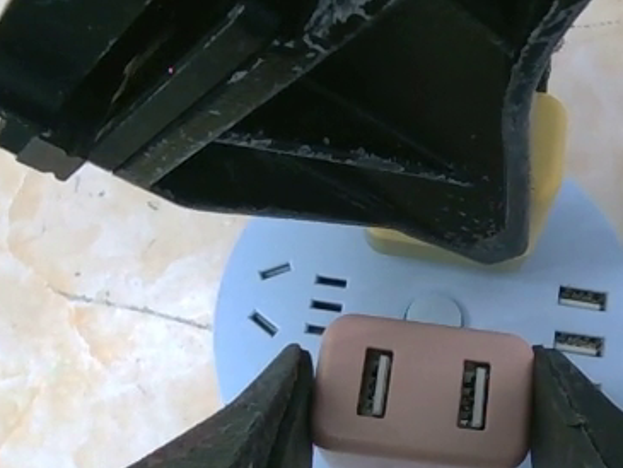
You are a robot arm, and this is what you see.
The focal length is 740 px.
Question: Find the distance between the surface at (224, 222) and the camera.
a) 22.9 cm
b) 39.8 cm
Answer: a

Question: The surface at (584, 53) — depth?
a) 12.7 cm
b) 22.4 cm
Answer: b

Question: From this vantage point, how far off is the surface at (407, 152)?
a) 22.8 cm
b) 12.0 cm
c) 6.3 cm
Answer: b

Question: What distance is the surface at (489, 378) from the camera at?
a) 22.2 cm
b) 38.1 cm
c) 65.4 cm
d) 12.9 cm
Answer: d

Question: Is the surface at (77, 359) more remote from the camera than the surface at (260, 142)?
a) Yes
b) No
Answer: a

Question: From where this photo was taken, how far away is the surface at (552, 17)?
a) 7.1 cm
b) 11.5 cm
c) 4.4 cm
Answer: a

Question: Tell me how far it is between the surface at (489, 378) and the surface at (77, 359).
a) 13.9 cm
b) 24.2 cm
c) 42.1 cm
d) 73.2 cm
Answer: a

